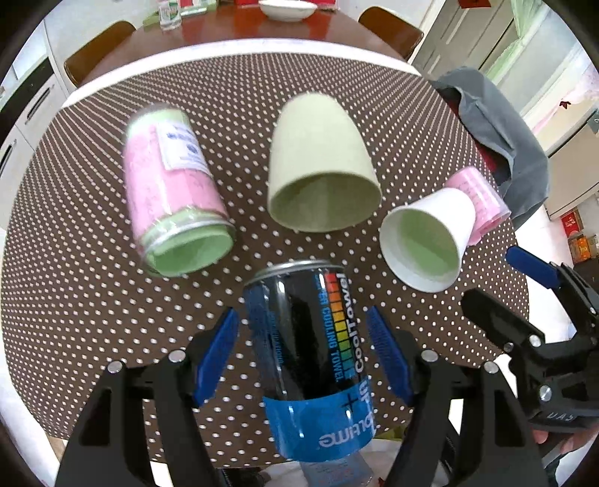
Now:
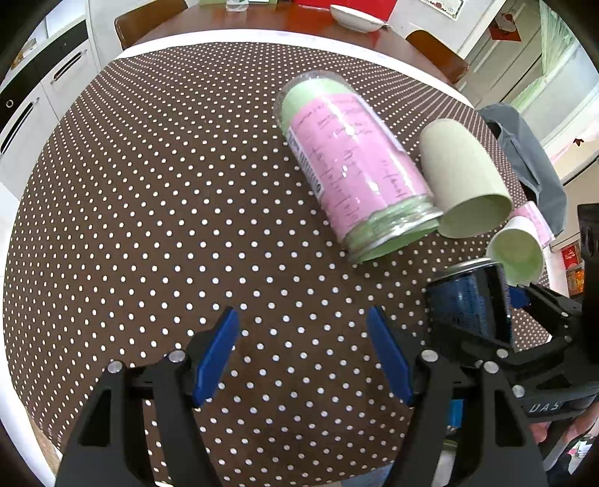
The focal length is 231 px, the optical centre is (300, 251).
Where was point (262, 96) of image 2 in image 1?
hidden
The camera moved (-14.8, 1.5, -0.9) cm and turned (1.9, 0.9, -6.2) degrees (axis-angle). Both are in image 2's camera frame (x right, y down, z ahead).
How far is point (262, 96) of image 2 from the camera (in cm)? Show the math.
In image 1: hidden, so can't triangulate
Depth ≈ 20.0 cm
